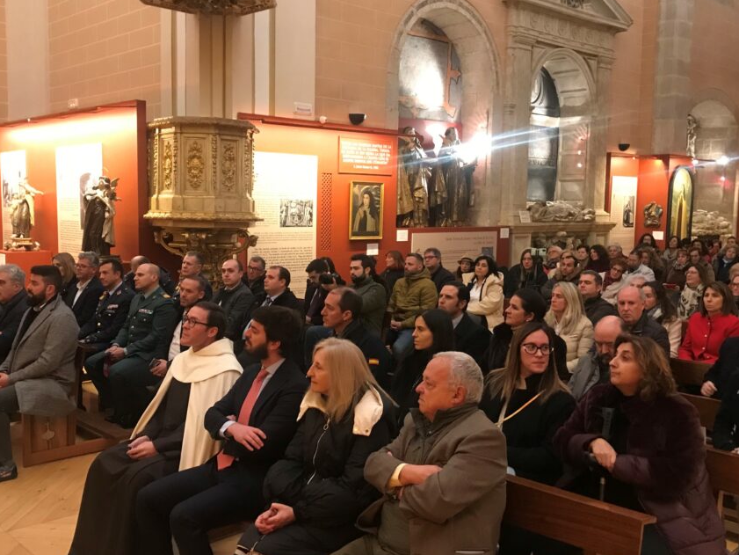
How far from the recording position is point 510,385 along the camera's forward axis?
400cm

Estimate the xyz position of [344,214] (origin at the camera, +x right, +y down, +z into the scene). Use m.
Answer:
(-0.40, -0.98, 11.88)

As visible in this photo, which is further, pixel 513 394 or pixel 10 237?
pixel 10 237

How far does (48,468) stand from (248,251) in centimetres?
545

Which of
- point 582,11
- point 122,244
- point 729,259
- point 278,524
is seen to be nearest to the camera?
point 278,524

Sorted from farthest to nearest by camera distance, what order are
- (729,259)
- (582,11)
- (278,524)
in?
(582,11), (729,259), (278,524)

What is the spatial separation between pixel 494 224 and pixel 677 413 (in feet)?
39.5

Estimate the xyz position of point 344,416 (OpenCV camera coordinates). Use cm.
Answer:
(-12, 64, 353)

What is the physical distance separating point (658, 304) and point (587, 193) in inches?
448

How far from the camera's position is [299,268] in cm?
1153

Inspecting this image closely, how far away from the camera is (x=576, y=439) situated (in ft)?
11.4

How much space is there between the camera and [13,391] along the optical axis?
555cm

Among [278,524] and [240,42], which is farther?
[240,42]

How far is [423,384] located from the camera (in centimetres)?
324

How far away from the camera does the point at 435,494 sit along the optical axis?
2.93 m

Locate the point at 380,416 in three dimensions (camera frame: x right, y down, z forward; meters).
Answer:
(0.05, 0.63, 3.48)

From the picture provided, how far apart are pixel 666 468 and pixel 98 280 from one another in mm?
5856

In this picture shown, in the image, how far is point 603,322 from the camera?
4.55 metres

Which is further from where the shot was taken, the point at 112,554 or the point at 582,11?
the point at 582,11

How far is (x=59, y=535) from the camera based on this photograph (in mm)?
4646

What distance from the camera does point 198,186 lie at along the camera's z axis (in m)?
9.55

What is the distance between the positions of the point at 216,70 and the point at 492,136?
6.40 metres

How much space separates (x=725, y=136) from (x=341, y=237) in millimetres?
14609
